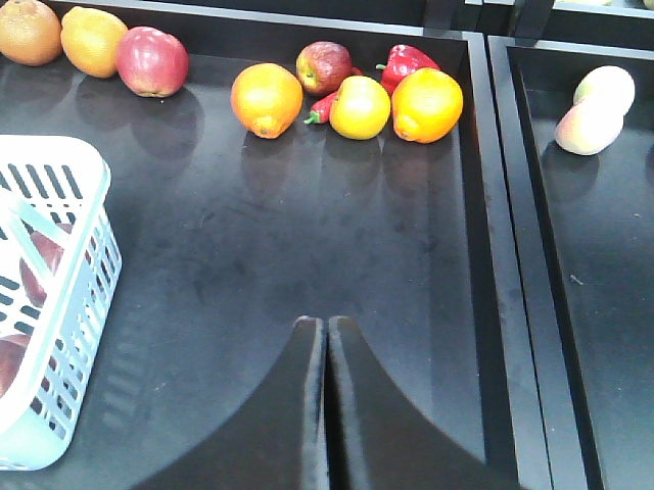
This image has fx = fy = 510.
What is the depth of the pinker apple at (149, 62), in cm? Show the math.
True size ≈ 9.2 cm
Edges: (117, 62), (188, 62)
Apparent size = 188 − 117 = 71 px
Distance = focal length × true size / apparent size = 510 × 9.2 / 71 = 66.1 cm
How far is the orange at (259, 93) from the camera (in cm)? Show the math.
True size ≈ 8.9 cm
Edges: (237, 75), (293, 120)
Apparent size = √((293 − 237)² + (120 − 75)²) = 72 px
Distance = focal length × true size / apparent size = 510 × 8.9 / 72 = 63.0 cm
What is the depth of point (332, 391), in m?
0.097
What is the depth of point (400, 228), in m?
0.602
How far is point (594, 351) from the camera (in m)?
0.501
